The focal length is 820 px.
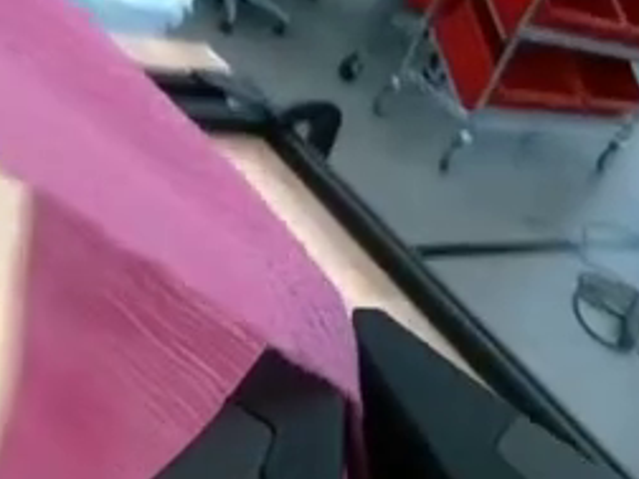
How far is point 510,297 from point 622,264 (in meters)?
0.751

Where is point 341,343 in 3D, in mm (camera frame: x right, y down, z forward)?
(2, 11, 91)

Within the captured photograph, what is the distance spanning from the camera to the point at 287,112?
0.701 metres

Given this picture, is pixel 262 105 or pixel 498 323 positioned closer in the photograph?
pixel 262 105

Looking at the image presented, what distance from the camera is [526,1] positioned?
2.855 meters

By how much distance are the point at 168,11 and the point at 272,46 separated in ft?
5.711

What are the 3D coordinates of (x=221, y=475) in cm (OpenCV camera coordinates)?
(-0.7, 1.8, 6.3)

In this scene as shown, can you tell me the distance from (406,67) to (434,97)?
209 mm

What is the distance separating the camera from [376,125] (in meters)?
3.197

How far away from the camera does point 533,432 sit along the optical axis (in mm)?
72

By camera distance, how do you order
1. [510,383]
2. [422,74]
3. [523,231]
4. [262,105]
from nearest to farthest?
[510,383] → [262,105] → [523,231] → [422,74]

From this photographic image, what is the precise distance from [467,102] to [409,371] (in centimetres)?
306.9

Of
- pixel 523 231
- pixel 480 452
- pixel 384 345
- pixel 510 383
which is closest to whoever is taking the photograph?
pixel 480 452

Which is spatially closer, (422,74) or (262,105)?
(262,105)

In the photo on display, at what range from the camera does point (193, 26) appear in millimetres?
3269

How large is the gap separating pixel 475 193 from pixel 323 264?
2531 mm

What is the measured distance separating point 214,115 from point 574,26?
105.21 inches

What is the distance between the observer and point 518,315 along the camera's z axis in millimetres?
2424

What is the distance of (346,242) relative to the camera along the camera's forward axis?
60.7 centimetres

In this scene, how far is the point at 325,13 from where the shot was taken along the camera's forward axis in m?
4.108

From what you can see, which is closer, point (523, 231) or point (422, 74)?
point (523, 231)

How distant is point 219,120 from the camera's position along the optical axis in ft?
2.172

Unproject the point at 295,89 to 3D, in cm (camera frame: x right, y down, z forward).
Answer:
(-9.7, -57.7, 314.4)
